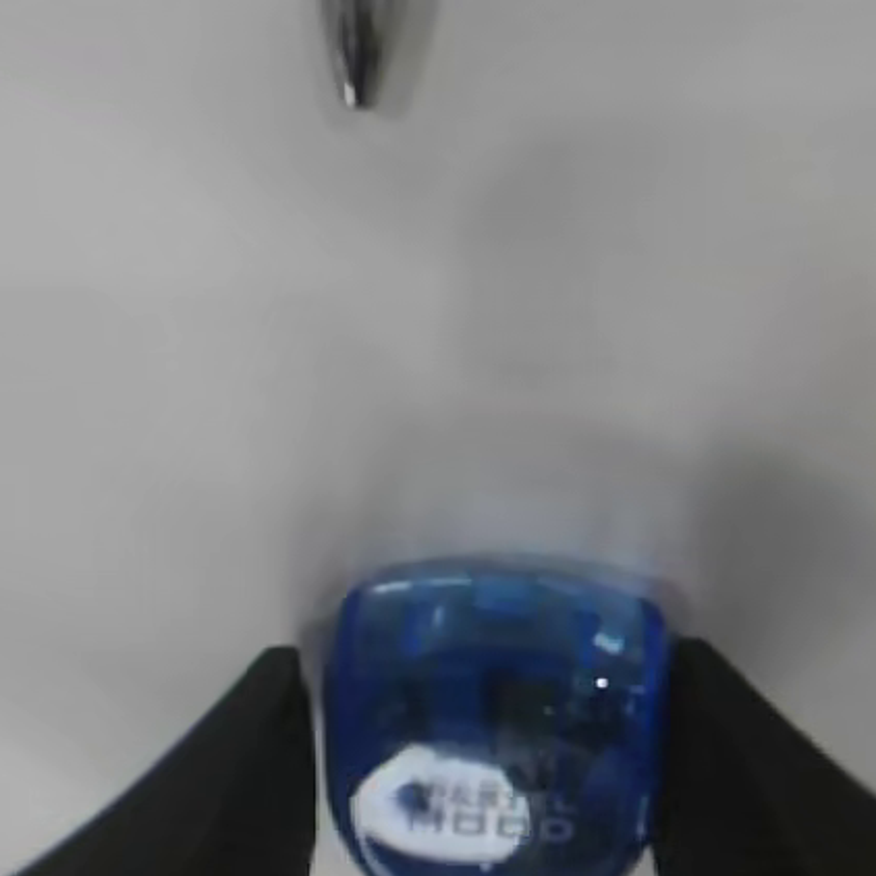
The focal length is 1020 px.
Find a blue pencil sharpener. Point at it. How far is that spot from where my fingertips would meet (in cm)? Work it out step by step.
Where the fingertips would meet: pixel (474, 672), depth ≈ 12.1 cm
Blue pencil sharpener: pixel (490, 750), depth ≈ 10.5 cm
Ahead = object depth − fingertip depth = 10.5 − 12.1 = -1.6 cm
Right of the fingertips ≈ 0.2 cm
Down from the fingertips ≈ 0.5 cm
Total distance = √(ahead² + right² + down²) = √((-1.6)² + 0.2² + 0.5²) = 1.7 cm
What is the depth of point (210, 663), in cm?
13.0
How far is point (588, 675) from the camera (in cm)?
10.5
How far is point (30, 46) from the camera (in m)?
0.106
